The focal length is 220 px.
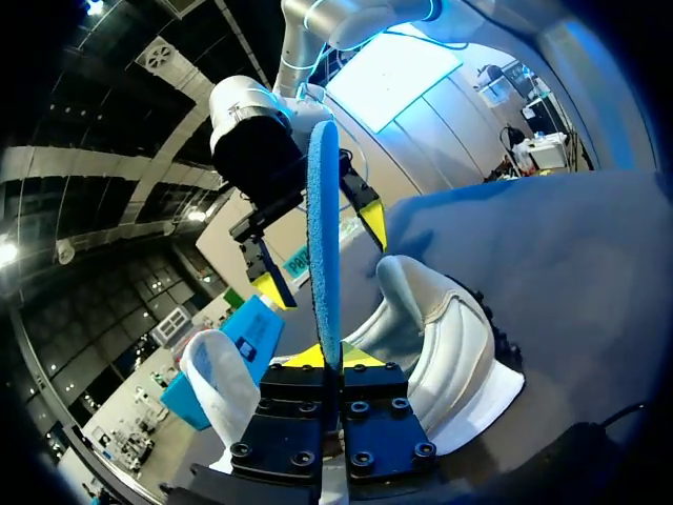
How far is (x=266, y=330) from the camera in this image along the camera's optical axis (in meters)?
0.586

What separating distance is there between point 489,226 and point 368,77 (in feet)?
5.994

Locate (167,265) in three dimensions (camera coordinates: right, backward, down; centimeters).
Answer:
(-656.1, -695.9, 30.4)

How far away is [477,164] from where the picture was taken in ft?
6.385

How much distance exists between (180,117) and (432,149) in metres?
5.918

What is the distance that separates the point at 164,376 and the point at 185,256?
466.3 cm

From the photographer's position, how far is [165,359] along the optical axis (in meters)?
5.524

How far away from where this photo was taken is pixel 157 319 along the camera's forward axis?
5.729m

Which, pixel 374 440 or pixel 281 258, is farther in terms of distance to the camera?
pixel 281 258

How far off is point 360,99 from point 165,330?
3495 millimetres

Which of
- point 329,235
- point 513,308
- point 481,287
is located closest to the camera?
point 329,235

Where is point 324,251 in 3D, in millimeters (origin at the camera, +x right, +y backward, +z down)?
(-4, -79, -2)

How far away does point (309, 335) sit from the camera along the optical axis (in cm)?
46.5

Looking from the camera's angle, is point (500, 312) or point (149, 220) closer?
point (500, 312)

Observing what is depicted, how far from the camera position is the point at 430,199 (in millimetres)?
596

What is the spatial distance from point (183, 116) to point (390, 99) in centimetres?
552.0

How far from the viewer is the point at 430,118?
1.846 metres

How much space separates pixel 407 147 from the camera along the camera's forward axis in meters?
1.917

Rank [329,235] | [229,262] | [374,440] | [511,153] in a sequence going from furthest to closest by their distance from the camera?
1. [229,262]
2. [511,153]
3. [329,235]
4. [374,440]

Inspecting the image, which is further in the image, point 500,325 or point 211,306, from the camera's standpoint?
point 211,306

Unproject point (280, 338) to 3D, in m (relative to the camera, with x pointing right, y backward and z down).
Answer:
(-0.159, -0.608, 0.235)

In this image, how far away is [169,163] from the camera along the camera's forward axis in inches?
189.97

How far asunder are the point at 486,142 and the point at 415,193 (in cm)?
120.1
